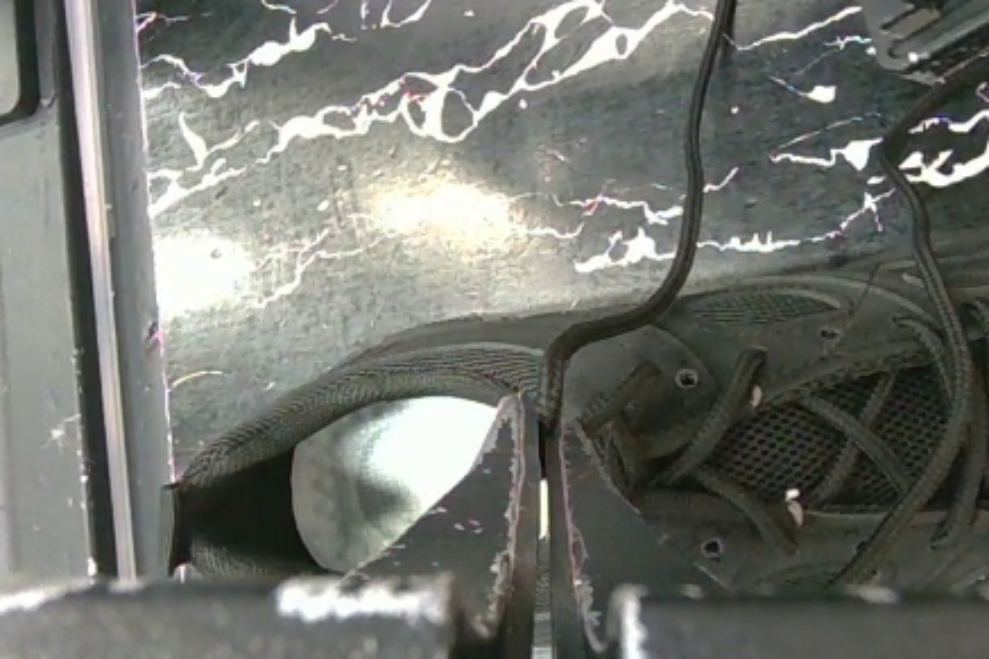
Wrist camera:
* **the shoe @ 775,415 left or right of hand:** Right.
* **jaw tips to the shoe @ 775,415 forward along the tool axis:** 1.6 centimetres.
